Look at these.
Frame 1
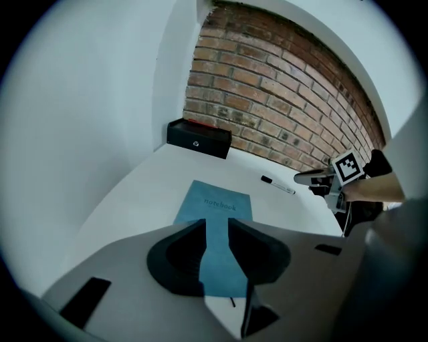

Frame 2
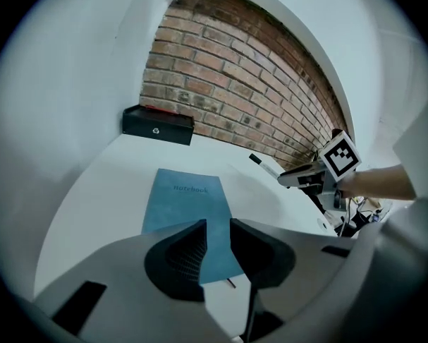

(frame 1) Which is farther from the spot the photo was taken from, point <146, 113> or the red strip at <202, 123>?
the red strip at <202, 123>
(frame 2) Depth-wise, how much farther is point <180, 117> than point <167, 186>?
7.6 inches
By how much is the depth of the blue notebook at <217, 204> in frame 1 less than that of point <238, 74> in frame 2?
5.8 inches
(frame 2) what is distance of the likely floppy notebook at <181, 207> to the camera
6.9 inches
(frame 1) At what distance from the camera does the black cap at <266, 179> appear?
13.2 inches
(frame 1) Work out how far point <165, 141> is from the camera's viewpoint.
15.2 inches
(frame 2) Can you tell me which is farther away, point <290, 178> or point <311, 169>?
point <290, 178>
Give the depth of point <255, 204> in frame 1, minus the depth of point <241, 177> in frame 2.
-3.5 inches
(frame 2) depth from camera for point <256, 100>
17.5 inches
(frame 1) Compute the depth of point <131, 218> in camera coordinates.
5.6 inches
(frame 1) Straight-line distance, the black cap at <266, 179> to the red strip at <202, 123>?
14.0 inches
